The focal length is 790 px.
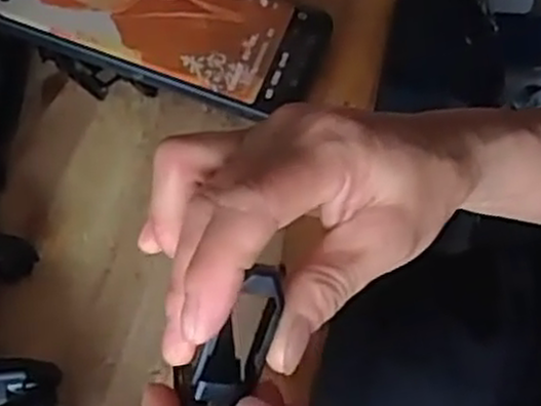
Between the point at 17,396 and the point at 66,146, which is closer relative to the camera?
the point at 17,396

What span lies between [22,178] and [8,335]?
3.21 inches

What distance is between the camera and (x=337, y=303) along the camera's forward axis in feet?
0.842

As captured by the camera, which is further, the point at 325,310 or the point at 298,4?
the point at 298,4

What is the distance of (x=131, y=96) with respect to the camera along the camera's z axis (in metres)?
0.413

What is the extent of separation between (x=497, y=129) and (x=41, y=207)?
0.214 meters

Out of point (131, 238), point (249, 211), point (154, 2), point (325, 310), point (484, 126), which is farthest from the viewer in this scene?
point (154, 2)

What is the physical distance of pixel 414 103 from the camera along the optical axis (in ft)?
2.118

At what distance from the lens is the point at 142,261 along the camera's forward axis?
0.364 meters

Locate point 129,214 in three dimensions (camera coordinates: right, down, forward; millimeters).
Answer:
(-66, 5, 377)

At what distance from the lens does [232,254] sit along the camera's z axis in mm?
226

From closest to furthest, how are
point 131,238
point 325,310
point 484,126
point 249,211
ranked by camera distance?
1. point 249,211
2. point 325,310
3. point 484,126
4. point 131,238

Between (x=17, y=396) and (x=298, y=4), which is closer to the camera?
(x=17, y=396)

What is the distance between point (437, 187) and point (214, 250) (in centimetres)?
8.7

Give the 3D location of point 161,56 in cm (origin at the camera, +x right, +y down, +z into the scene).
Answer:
(-5.4, -7.2, 39.1)

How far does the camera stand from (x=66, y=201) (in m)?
0.384

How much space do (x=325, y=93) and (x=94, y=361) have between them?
172mm

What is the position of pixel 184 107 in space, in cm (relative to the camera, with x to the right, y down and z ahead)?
(-4.4, -4.9, 40.7)

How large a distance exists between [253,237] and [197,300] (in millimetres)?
24

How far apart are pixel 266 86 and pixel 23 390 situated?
182 mm

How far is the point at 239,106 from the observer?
1.279 feet

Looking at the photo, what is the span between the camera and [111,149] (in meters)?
0.397

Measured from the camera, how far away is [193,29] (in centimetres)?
40.4
